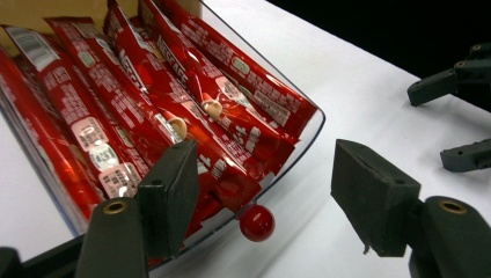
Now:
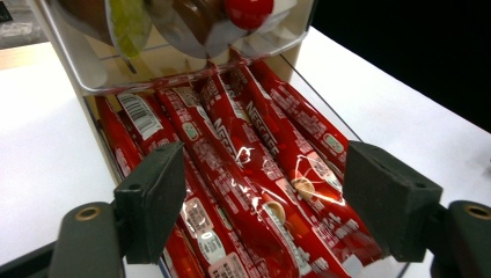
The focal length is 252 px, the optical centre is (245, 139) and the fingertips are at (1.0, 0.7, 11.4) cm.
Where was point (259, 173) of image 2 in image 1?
[164, 96]
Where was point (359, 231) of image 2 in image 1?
[263, 138]
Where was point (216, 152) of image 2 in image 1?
[113, 75]
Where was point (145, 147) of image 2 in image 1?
[39, 77]
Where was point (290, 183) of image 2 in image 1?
[199, 105]
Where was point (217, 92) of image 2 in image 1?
[119, 25]
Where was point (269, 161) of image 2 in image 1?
[176, 87]
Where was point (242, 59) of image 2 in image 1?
out of view
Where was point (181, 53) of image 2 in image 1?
out of view
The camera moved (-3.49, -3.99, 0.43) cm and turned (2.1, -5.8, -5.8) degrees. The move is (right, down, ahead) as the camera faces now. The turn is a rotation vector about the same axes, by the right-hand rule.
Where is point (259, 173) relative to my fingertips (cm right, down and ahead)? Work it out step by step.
In image 1: (164, 96)
Lens distortion: small
Corrected for the turn = (164, 96) rotated by (-2.1, 5.8, 5.8) degrees = (196, 100)
Shift in y = 100 - 173 = -73 px
Pixels from centre = 100 - 139 = -39 px
Depth = (focal length * move down - pixels from centre * move ahead) / shift = (252 * (-3.99) - (-39) * 0.43) / (-73) = (-1005.48 - (-16.77)) / (-73) = -988.71 / (-73) = 13.5 cm
Right of the camera = (x - centre x) * depth / focal length = (259 - 245) * 13.5 / 252 = 0.8 cm
Down from the camera = (y - centre y) * depth / focal length = (173 - 139) * 13.5 / 252 = 1.8 cm
Offset = (right, down, depth) - fingertips = (0.8, 1.8, 13.5) - (1.0, 0.7, 11.4) = (-0.2, 1.1, 2.1) cm
Would the fingertips close on that exact spot? no
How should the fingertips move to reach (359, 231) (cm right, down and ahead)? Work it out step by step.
In image 1: (263, 138)
Lens distortion: small
Corrected for the turn = (263, 138) rotated by (-2.1, 5.8, 5.8) degrees = (288, 150)
Shift in y = 150 - 231 = -81 px
Pixels from centre = 150 - 139 = 11 px
Depth = (focal length * move down - pixels from centre * move ahead) / shift = (252 * (-3.99) - 11 * 0.43) / (-81) = (-1005.48 - 4.73) / (-81) = -1010.21 / (-81) = 12.5 cm
Right of the camera = (x - centre x) * depth / focal length = (359 - 245) * 12.5 / 252 = 5.7 cm
Down from the camera = (y - centre y) * depth / focal length = (231 - 139) * 12.5 / 252 = 4.6 cm
Offset = (right, down, depth) - fingertips = (5.7, 4.6, 12.5) - (1.0, 0.7, 11.4) = (4.7, 3.9, 1.1) cm
Would the fingertips close on that exact spot? no
